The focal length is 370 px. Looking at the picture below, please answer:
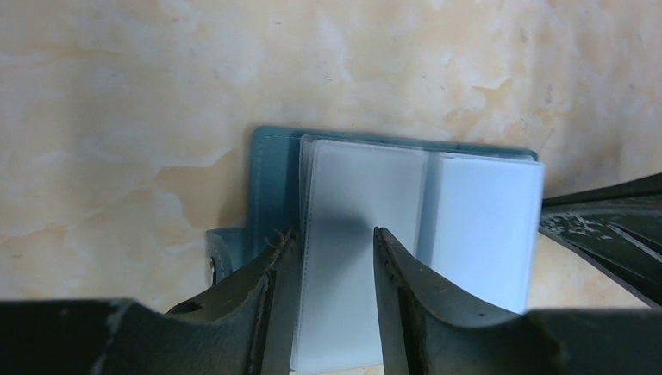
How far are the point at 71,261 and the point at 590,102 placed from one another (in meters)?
0.278

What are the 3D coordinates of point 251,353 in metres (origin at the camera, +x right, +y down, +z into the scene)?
(-0.014, 0.030, 0.067)

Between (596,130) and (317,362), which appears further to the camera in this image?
(596,130)

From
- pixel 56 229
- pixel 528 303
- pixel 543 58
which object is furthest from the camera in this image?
pixel 528 303

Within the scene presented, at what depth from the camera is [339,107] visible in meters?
0.160

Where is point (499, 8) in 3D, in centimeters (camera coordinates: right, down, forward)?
(8.6, -9.2, 18.7)

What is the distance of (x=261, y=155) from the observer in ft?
0.480

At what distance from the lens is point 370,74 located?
0.164 m

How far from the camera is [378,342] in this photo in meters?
0.165

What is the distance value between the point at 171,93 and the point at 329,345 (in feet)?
0.384

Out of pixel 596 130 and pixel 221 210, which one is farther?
pixel 596 130

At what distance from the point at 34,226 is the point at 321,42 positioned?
122mm

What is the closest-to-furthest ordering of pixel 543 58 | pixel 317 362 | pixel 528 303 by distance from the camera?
pixel 317 362 → pixel 543 58 → pixel 528 303

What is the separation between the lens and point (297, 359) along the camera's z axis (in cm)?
15.2

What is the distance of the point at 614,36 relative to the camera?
0.741ft

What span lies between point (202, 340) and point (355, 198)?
110 millimetres

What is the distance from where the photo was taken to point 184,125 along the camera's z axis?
13.7 cm

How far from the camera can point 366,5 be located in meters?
0.159

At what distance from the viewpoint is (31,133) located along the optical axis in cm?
11.9

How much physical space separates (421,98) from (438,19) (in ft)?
0.125

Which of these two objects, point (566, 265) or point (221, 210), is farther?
point (566, 265)

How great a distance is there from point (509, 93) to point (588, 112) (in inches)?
2.70

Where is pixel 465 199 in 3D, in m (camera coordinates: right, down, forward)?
(0.062, 0.006, 0.170)
